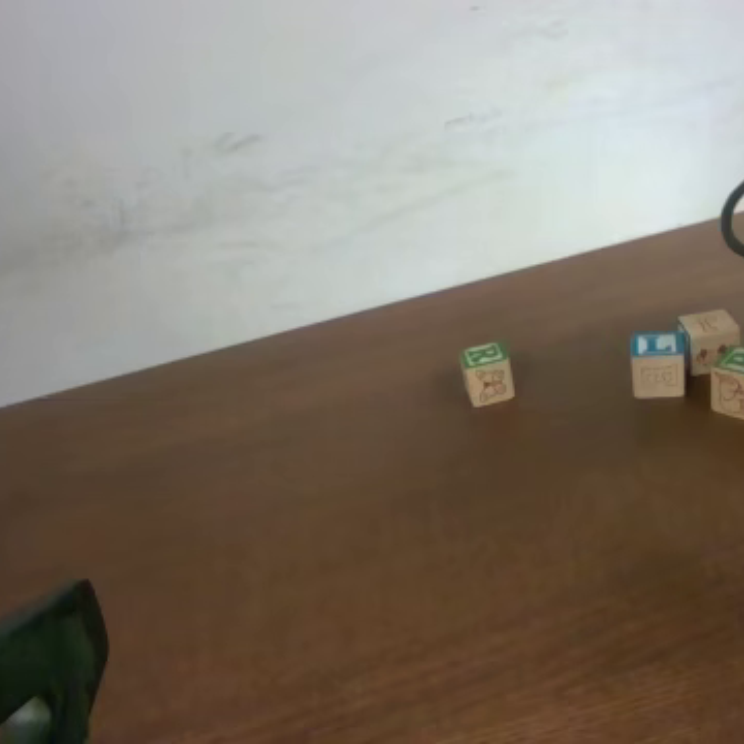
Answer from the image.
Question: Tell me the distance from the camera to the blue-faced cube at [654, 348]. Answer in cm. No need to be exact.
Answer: 41

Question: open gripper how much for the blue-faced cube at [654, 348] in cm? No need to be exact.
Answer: 3

